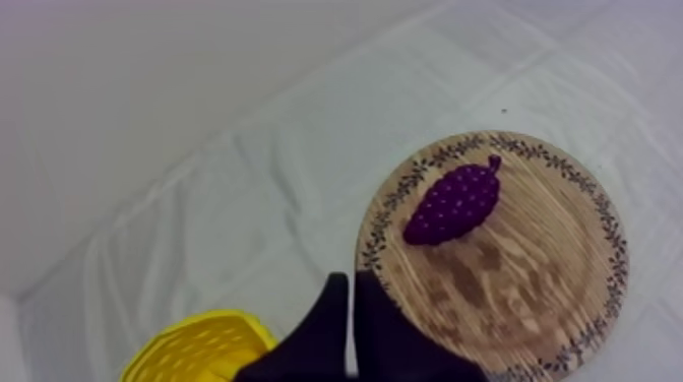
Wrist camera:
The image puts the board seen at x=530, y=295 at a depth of 39 cm.
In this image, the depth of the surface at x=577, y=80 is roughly 51 cm.
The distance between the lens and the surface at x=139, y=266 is 54 cm.
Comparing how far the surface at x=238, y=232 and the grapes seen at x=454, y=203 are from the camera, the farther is the surface at x=238, y=232.
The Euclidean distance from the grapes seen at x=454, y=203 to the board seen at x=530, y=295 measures 14 cm.
